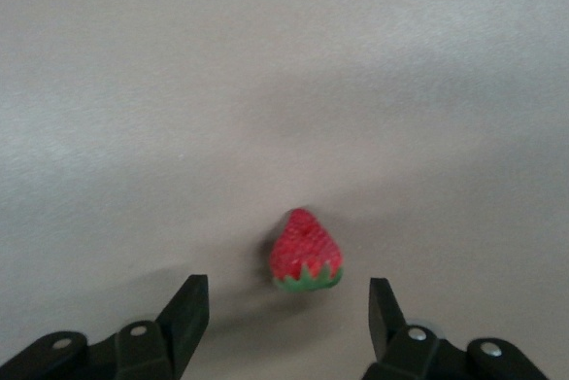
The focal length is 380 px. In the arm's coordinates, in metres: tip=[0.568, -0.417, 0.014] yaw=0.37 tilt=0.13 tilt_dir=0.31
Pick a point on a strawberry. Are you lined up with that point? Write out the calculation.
Strawberry: at (305, 257)
Spot straight below the gripper: (285, 289)
Gap right in the image ≈ 0.007 m
Gap up in the image ≈ 0.024 m
Image right, in the arm's axes = (cos(yaw), sin(yaw)) = (cos(0.37), sin(0.37)) = (0.932, 0.362)
Image up, in the arm's axes = (-sin(yaw), cos(yaw)) = (-0.362, 0.932)
Move = gap right × image right + gap up × image up = 0.007 × (0.932, 0.362) + 0.024 × (-0.362, 0.932) = (-0.002, 0.025) m
Goal = tip + move = (0.568, -0.417) + (-0.002, 0.025) = (0.566, -0.392) m
Distance to move = √((-0.002)² + 0.025²) = 0.025 m
Lined up (within 0.02 m)? 0.025 ≥ 0.02, so no
